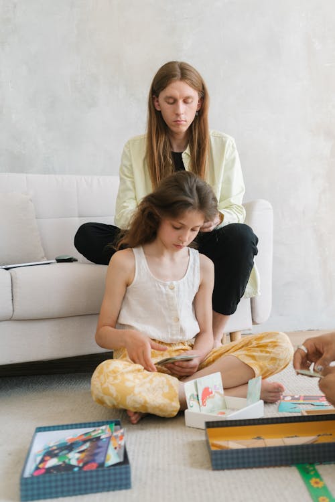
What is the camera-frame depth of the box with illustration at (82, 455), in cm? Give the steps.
Opposite edges: (19, 479), (130, 465)
Physical size across the line of sight ≈ 21.8 cm
Size in pixels = √((130 - 19)² + (479 - 465)²) = 112 px
Focal length ≈ 550 px
Distance from the camera = focal length · physical size / size in pixels = 550 · 21.8 / 112 = 107.1 cm
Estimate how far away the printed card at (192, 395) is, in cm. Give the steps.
Opposite edges: (189, 381), (194, 411)
Physical size across the line of sight ≈ 8.1 cm
Size in pixels = √((194 - 189)² + (411 - 381)²) = 30 px
Distance from the camera = focal length · physical size / size in pixels = 550 · 8.1 / 30 = 148.5 cm
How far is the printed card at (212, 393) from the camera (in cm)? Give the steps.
Opposite edges: (208, 375), (214, 413)
Physical size across the line of sight ≈ 10.5 cm
Size in pixels = √((214 - 208)² + (413 - 375)²) = 38 px
Distance from the camera = focal length · physical size / size in pixels = 550 · 10.5 / 38 = 152.0 cm
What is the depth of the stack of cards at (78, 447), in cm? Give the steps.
Opposite edges: (35, 459), (124, 442)
Physical size across the line of sight ≈ 18.5 cm
Size in pixels = √((124 - 35)² + (459 - 442)²) = 91 px
Distance from the camera = focal length · physical size / size in pixels = 550 · 18.5 / 91 = 111.8 cm
